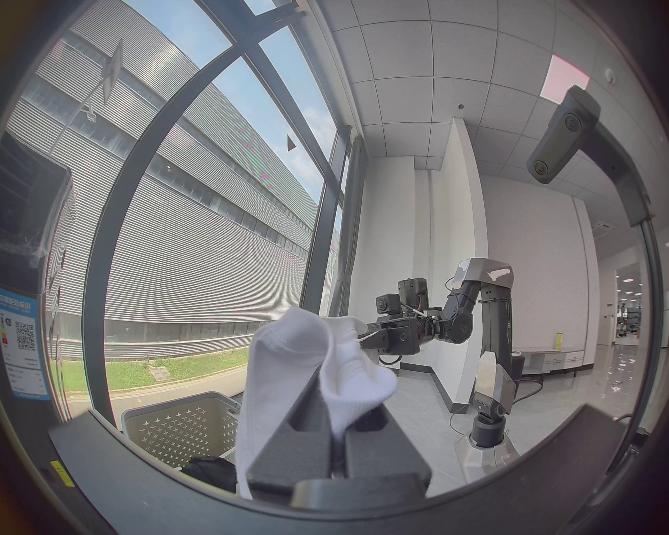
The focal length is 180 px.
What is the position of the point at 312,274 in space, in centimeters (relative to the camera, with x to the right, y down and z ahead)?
(-18.5, 5.0, 149.5)

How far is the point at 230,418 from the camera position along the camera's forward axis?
44.4 centimetres

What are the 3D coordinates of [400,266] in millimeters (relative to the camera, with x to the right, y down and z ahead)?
(710, -29, 1914)

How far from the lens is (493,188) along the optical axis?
197.5 cm

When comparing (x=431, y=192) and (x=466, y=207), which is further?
(x=431, y=192)

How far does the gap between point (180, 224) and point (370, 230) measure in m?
1.831

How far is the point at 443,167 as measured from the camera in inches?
78.83

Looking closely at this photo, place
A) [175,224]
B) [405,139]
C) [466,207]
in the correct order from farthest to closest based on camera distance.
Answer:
[405,139]
[466,207]
[175,224]

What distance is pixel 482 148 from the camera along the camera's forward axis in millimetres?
1665

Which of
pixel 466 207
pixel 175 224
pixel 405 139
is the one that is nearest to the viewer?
pixel 175 224

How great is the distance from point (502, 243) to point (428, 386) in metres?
1.990

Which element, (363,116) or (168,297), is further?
(363,116)

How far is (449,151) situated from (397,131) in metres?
0.678

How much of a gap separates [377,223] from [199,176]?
1.816 meters

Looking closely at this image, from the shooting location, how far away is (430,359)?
1748 millimetres

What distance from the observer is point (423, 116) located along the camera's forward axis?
1.542 m

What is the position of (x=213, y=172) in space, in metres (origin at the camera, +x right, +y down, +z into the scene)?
(-0.565, -0.450, 0.684)

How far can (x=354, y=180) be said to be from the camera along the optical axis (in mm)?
1828

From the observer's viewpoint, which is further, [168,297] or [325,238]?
[325,238]

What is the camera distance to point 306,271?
1483mm

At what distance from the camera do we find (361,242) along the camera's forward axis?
6.851 ft

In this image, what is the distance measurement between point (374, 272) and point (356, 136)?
1692 mm

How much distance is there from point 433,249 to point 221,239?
2.094 m
